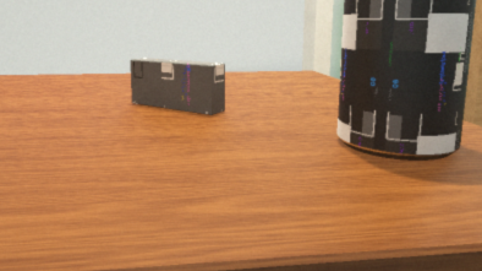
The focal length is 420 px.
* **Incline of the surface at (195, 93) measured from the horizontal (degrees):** 90 degrees
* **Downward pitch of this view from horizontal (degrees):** 15 degrees
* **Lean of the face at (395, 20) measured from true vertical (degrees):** 0 degrees
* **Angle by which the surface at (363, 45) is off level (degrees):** 90 degrees
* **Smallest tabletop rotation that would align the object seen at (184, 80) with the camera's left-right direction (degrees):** 31 degrees
